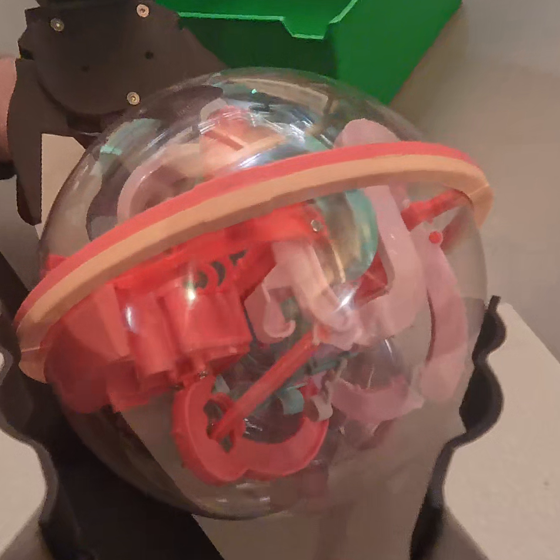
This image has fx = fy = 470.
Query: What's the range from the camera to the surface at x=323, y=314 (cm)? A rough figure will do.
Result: The camera is separated from the surface at x=323, y=314 by 12 cm.
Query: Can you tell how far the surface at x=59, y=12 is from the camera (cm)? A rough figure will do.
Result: In this image, the depth of the surface at x=59, y=12 is roughly 22 cm.
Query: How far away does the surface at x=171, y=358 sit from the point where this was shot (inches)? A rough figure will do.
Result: In this image, the depth of the surface at x=171, y=358 is roughly 4 in.
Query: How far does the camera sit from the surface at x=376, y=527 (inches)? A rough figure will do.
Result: The camera sees the surface at x=376, y=527 at a depth of 8 in.
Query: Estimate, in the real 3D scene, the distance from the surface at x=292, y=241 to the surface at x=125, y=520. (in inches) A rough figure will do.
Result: The distance from the surface at x=292, y=241 to the surface at x=125, y=520 is 8 in.
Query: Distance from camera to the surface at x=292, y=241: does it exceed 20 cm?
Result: No
